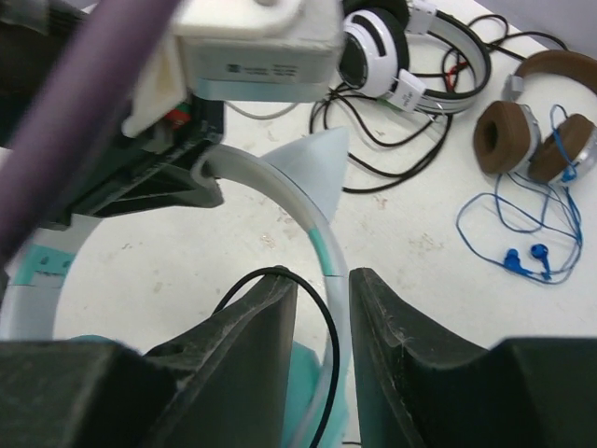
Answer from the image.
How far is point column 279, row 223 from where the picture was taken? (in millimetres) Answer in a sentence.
Relative to the camera, point column 279, row 223 sits at a depth of 454 mm.
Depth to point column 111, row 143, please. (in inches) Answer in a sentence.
Relative to the camera, point column 111, row 143 sits at a depth of 5.3 in.
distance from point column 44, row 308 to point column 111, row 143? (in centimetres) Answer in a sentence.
The distance from point column 44, row 308 to point column 111, row 143 is 13.6 cm.
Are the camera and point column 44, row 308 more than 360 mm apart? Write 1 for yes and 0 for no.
0
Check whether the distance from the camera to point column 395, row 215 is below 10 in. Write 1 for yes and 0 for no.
0
